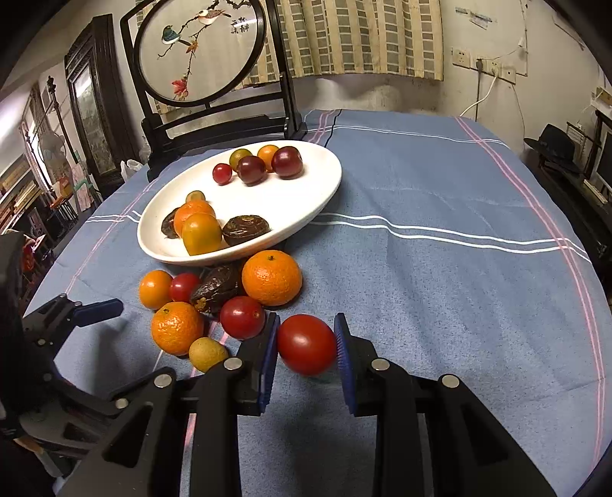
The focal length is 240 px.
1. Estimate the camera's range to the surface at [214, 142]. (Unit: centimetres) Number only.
43.1
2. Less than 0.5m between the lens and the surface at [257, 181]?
yes
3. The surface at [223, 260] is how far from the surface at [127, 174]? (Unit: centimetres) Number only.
130.1
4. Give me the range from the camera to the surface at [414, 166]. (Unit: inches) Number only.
11.6
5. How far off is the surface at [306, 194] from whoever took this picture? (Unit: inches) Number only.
10.3
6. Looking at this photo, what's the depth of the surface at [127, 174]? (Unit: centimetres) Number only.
95.8
